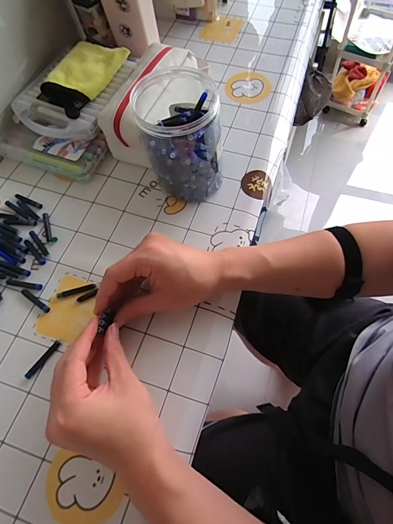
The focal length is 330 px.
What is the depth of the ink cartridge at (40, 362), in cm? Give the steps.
Endpoints: (59, 341), (26, 379)
Physical span ≈ 5.8 cm
Apparent span = √((59 - 26)² + (379 - 341)²) = 50 px
Depth = focal length · physical span / apparent span = 330 · 5.8 / 50 = 38.3 cm
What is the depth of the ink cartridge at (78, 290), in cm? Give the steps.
Endpoints: (56, 297), (96, 286)
Physical span ≈ 5.2 cm
Apparent span = √((96 - 56)² + (297 - 286)²) = 41 px
Depth = focal length · physical span / apparent span = 330 · 5.2 / 41 = 41.9 cm
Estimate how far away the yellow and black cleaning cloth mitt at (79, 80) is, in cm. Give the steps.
Endpoints: (128, 50), (65, 115)
Physical span ≈ 13.9 cm
Apparent span = √((128 - 65)² + (115 - 50)²) = 91 px
Depth = focal length · physical span / apparent span = 330 · 13.9 / 91 = 50.4 cm
